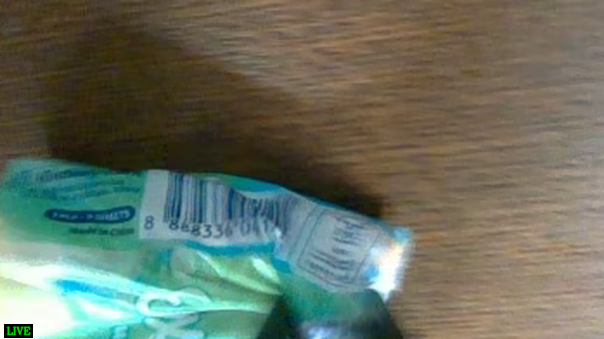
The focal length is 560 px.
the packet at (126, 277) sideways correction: Left: 3.1 cm.
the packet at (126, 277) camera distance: 8.6 cm.
